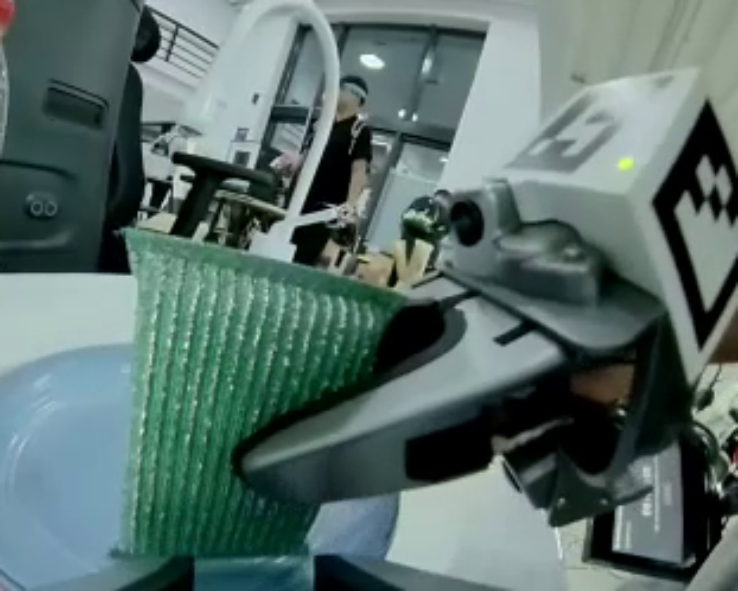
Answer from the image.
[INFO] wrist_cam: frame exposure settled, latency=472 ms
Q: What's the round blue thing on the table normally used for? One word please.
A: Serving
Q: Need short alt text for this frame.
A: Gripper with green ridged item over a table
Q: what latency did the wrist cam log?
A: 472 ms
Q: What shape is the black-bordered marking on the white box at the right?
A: It's a square outline, seen at an angle so it looks like a diamond.
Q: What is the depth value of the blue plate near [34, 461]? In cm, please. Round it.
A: Around 11 cm.
